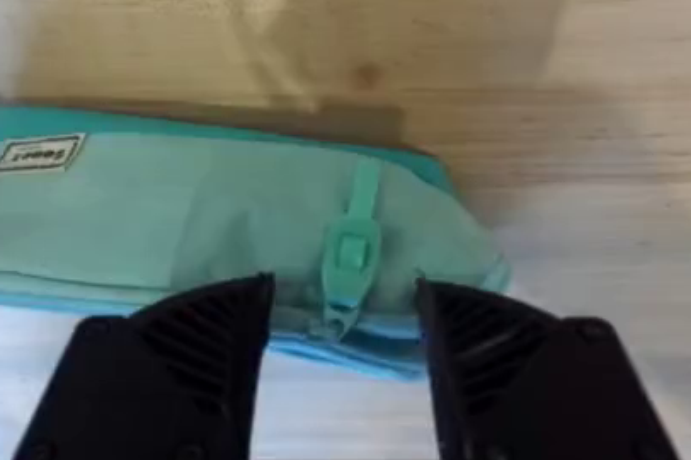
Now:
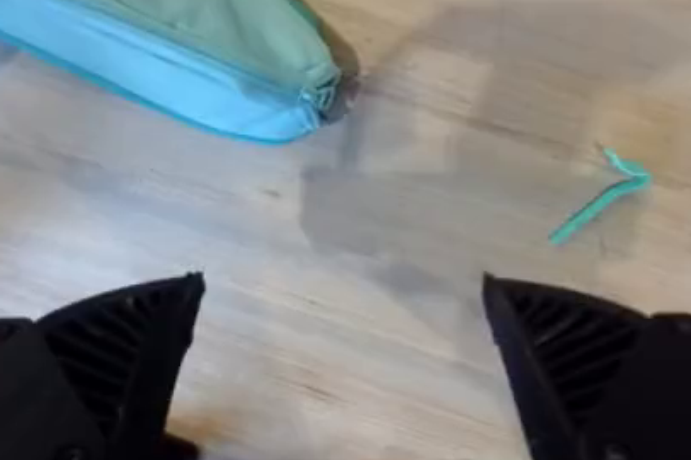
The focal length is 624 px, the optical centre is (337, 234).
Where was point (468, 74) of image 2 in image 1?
[686, 118]
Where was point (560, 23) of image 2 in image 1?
out of view
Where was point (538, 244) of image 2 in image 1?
out of view
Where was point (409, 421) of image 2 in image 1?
out of view
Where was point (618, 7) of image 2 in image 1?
out of view
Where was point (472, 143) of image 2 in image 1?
out of view
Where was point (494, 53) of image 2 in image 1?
out of view
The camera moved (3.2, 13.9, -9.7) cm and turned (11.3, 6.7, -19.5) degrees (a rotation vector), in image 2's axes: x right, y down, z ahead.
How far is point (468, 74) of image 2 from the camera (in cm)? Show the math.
Match in image 1: (686, 118)
Lens distortion: small
With the camera's turn undone = (686, 118) rotated by (-11.3, -6.7, 19.5) degrees = (594, 347)
Shift in y = 347 − 74 = 273 px
Pixels from centre = 347 − 234 = 113 px
Depth = (focal length × move down − pixels from centre × move ahead) / shift = (624 × 13.9 − 113 × (-9.7)) / 273 = (8673.6 − (-1096.1)) / 273 = 9769.7 / 273 = 35.8 cm
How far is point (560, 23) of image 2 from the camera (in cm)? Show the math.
Match in image 1: out of view, so can't triangulate
Depth by eye ≈ 34.2 cm
